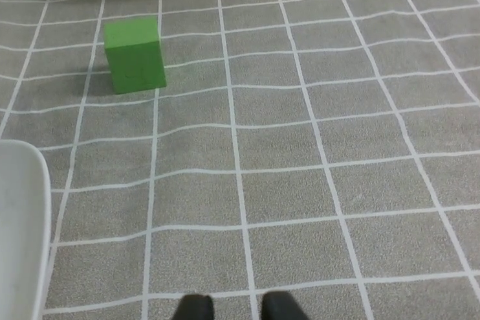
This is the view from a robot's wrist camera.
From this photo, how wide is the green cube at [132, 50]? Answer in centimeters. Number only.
3.5
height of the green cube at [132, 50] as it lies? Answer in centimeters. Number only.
3.4
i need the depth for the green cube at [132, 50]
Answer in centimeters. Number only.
37.7
